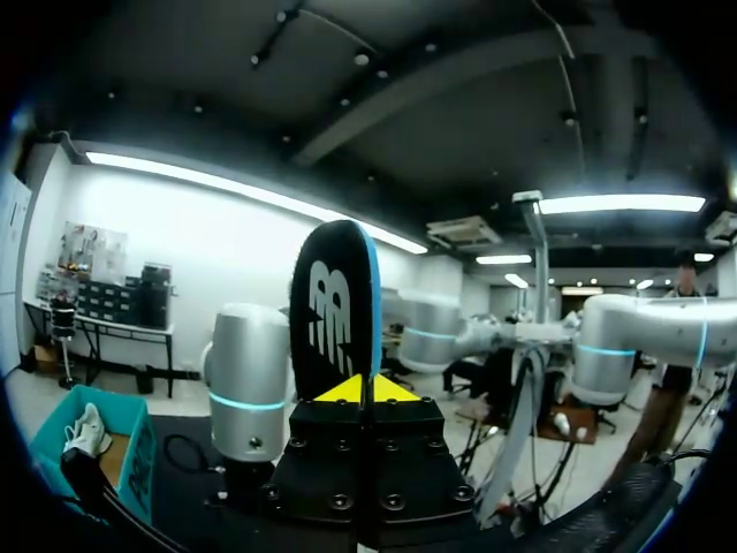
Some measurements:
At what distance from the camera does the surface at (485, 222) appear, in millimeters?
The depth is 3276mm.
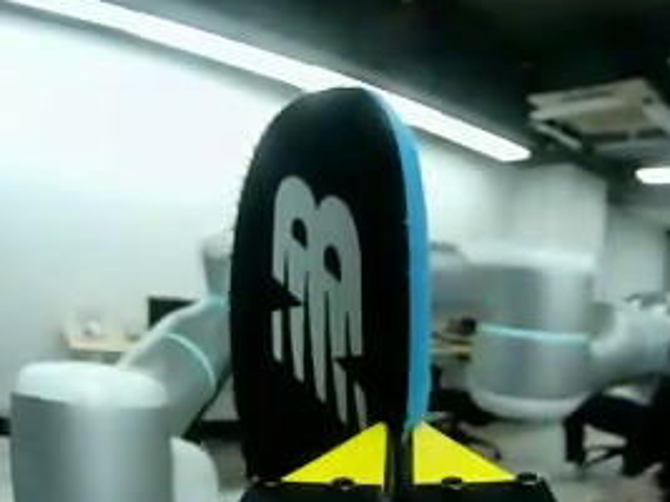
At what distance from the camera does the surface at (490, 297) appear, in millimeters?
The depth is 517mm.
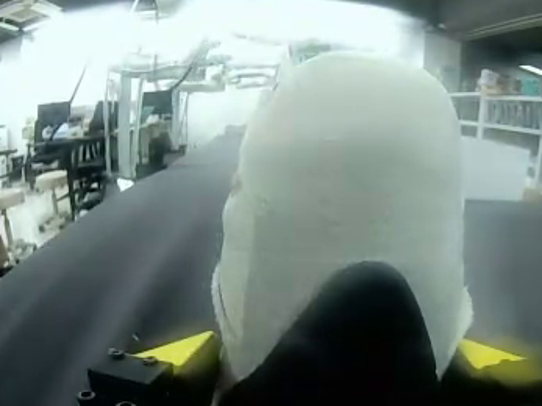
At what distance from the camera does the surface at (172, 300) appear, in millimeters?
The depth is 184mm.
